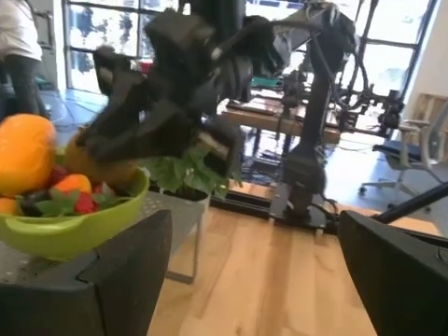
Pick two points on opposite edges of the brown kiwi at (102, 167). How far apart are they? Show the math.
Physical size ≈ 6.9 cm
Opposite edges: (67, 143), (126, 184)
Apparent size = sqrt((126 - 67)^2 + (184 - 143)^2) = 72 px
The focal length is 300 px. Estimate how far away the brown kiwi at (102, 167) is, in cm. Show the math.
Depth = focal length * physical size / apparent size = 300 * 6.9 / 72 = 28.8 cm
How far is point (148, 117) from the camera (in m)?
0.256
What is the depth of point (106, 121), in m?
0.254
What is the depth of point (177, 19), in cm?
24.8
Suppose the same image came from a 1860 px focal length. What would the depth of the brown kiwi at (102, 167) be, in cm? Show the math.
Depth = focal length * physical size / apparent size = 1860 * 6.9 / 72 = 178.2 cm
